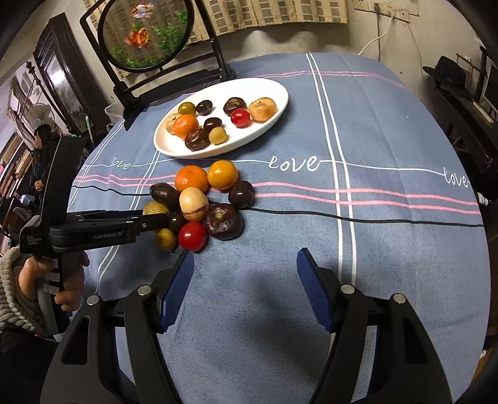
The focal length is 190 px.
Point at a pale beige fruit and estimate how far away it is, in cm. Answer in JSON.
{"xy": [194, 205], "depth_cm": 19.9}
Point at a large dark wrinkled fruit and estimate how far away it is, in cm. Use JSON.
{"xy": [223, 222], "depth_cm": 19.5}
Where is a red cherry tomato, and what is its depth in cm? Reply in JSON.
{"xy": [192, 236], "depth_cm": 19.2}
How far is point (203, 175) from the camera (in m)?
0.239
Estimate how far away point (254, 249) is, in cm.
18.8
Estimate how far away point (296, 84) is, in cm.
33.1
